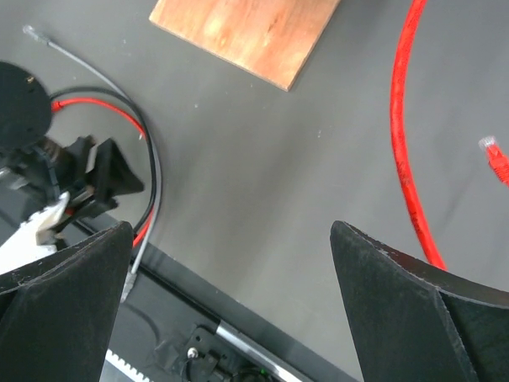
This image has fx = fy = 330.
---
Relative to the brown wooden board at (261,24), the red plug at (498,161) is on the right in the image.
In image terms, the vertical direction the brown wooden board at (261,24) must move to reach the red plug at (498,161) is down.
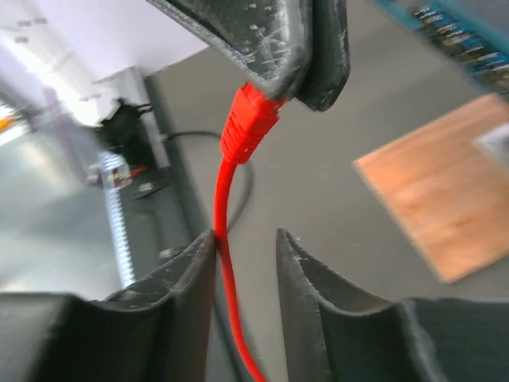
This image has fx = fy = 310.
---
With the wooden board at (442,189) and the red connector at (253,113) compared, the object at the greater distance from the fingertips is the wooden board.
